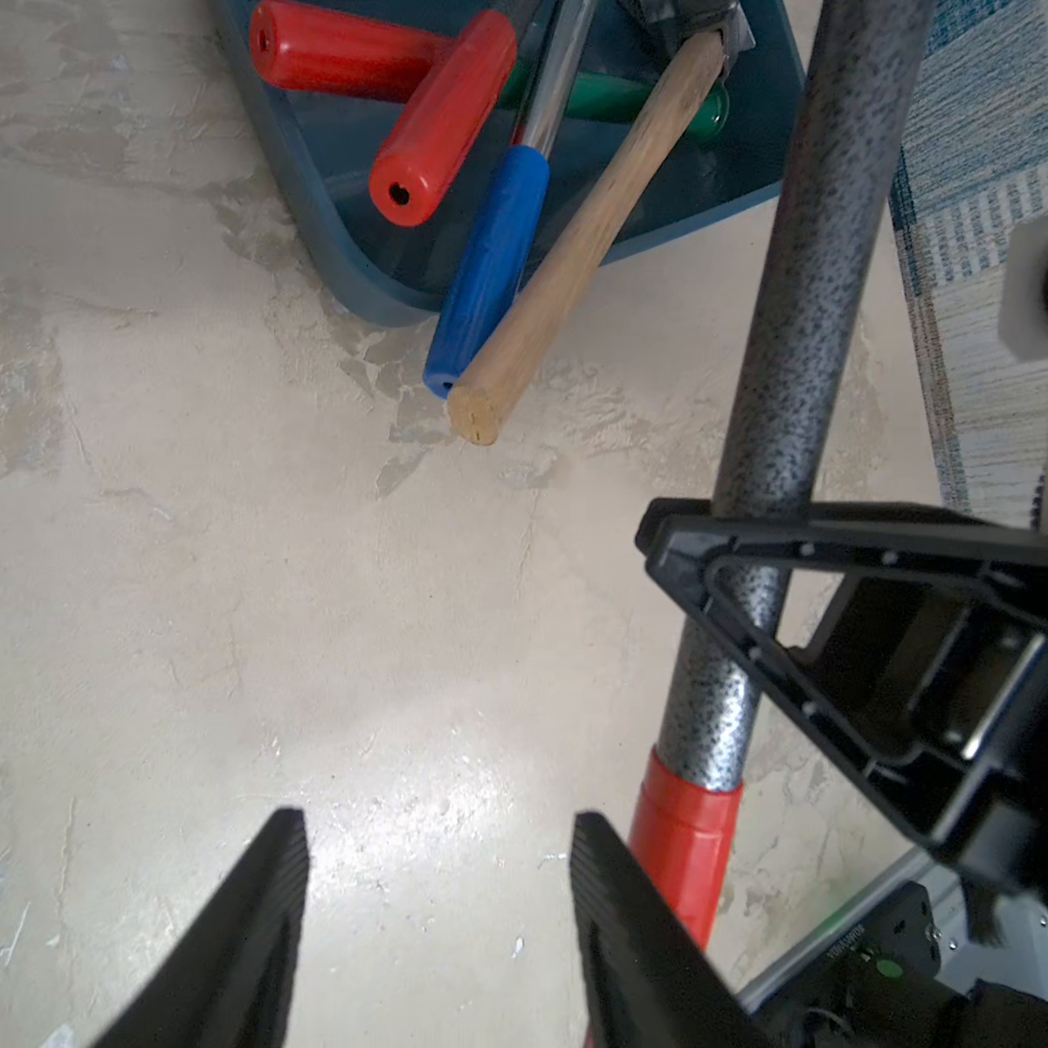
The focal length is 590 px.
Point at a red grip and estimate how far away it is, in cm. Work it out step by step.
Location: (424, 150)
Opposite edges: (411, 97), (476, 135)
Size in the image = sqrt((476 - 411)^2 + (135 - 97)^2) = 75 px
Physical size ≈ 2.7 cm
Depth = focal length * physical size / size in the image = 590 * 2.7 / 75 = 21.2 cm
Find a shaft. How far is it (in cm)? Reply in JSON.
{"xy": [872, 34], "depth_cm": 13.3}
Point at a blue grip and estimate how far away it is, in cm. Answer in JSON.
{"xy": [505, 224], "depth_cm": 25.5}
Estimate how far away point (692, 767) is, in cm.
15.4
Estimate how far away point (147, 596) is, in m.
0.27
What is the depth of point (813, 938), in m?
0.43
